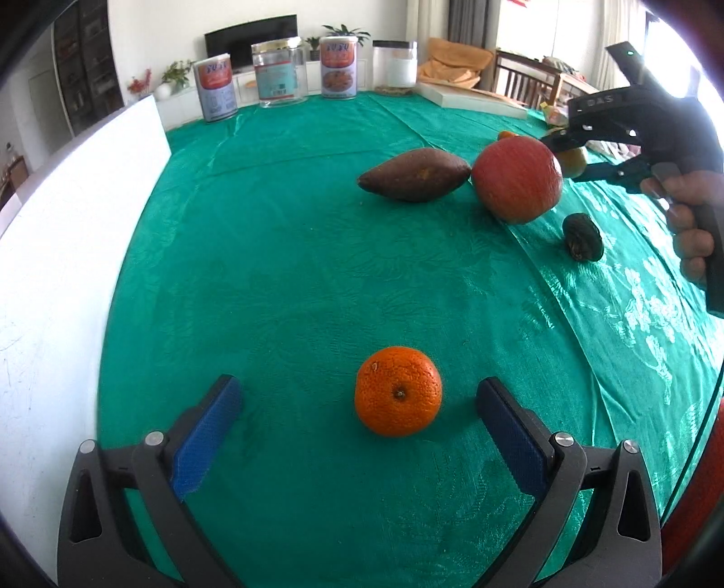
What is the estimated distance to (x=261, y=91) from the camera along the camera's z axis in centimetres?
35.5

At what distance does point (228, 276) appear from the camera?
0.494ft

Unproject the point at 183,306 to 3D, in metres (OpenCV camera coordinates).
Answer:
(-0.101, 0.004, 0.138)

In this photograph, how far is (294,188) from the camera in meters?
0.204

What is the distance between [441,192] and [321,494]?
19.1 cm

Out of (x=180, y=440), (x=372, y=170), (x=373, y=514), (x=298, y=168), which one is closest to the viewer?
(x=180, y=440)

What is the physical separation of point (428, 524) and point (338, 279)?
0.126m

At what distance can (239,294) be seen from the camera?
14.3 centimetres

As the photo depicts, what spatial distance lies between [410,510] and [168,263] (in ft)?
0.649

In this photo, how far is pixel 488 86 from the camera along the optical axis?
1687mm

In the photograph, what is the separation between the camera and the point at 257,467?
0.302 ft

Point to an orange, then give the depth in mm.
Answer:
(398, 391), 90 mm

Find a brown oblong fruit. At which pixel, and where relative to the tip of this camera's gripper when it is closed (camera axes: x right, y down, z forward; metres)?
(414,174), offset (0.037, -0.118, 0.040)

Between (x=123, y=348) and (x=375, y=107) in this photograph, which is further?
(x=375, y=107)

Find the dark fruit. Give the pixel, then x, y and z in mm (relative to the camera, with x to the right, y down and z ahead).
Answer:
(583, 238), at (161, -44, 150)

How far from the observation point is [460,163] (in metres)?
0.173

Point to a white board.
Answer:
[68, 235]

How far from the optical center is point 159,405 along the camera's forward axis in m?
0.103

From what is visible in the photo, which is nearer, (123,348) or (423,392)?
(423,392)

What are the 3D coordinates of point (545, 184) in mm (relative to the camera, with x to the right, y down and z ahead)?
(119, -73, 138)

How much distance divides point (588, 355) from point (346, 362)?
13.7 cm

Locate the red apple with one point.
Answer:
(518, 179)
